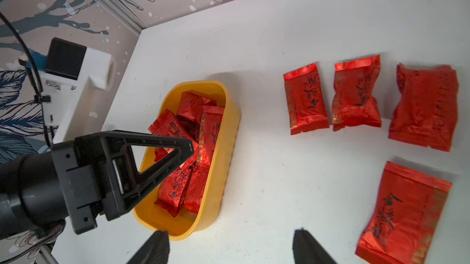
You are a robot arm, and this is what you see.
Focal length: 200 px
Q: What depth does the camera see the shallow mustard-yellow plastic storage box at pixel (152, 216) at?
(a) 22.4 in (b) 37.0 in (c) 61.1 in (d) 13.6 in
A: (d) 13.6 in
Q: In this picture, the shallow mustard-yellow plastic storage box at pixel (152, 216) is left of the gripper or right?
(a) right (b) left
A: (b) left
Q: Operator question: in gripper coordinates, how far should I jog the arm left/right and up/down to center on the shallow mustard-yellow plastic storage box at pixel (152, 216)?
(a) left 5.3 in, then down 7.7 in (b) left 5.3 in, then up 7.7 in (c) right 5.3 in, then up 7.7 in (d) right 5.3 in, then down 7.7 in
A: (a) left 5.3 in, then down 7.7 in
